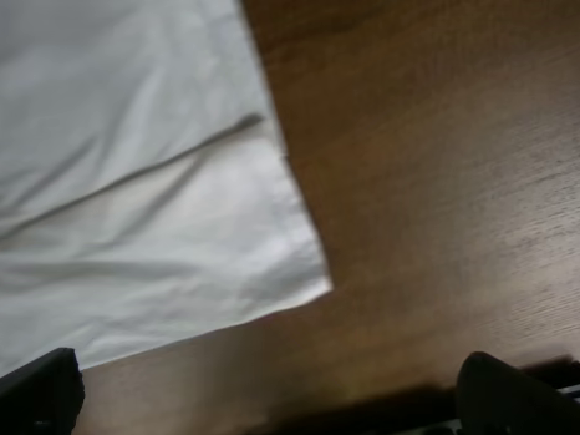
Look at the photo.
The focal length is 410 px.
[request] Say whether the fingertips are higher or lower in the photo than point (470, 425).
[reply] Higher
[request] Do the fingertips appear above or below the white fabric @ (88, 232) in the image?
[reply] Below
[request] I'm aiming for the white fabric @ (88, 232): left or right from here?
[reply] Left
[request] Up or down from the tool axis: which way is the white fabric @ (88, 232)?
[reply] Down
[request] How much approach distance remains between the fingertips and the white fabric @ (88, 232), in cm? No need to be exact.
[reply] 25 cm
